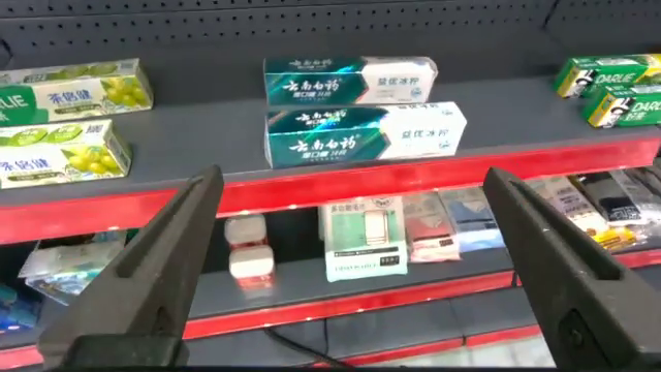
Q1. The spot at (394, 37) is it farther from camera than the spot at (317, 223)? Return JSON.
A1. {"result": false}

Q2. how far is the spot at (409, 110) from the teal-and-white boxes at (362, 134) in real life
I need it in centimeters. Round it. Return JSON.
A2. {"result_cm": 6}

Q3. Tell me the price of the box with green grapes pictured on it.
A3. Can't tell from the photo.

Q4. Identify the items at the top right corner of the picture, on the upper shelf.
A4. They are green and yellow Darlie boxes, likely toothpaste.

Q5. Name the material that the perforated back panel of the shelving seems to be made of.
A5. Dark painted metal.

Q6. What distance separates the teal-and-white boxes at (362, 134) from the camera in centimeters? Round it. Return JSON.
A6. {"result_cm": 35}

